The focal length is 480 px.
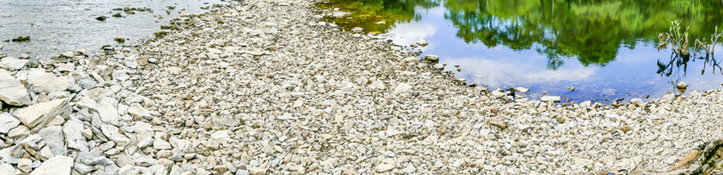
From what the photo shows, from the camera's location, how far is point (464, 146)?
10.5m

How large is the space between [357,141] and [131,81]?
7.02 m

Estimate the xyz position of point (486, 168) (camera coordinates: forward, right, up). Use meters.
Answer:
(9.46, 2.45, -1.59)

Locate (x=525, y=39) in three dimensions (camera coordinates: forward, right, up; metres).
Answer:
(24.85, 8.45, 2.47)

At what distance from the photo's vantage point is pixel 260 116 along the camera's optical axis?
11.7 m

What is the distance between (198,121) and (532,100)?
9.71m

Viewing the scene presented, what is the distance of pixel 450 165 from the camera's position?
31.0 ft

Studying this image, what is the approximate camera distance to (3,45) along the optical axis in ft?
54.7

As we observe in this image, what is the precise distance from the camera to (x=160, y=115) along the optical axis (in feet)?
37.1

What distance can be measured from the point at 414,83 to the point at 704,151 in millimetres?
9181

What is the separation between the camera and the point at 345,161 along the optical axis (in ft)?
31.9

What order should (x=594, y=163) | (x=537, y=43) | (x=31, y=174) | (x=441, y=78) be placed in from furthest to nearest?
1. (x=537, y=43)
2. (x=441, y=78)
3. (x=594, y=163)
4. (x=31, y=174)

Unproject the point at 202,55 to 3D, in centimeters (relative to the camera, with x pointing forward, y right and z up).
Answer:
(1634, -538, 108)

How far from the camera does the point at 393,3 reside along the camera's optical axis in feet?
115

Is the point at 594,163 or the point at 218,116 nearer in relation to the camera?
the point at 594,163

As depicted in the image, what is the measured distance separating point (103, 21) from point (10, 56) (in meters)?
7.30

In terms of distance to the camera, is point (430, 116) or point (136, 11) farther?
point (136, 11)

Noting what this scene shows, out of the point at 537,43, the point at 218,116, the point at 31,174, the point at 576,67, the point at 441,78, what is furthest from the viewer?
the point at 537,43

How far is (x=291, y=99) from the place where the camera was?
12924mm

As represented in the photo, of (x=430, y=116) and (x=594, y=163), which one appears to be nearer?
(x=594, y=163)

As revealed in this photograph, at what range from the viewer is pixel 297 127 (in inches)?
439

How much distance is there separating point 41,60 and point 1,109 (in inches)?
210

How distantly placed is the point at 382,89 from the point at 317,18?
41.6 feet
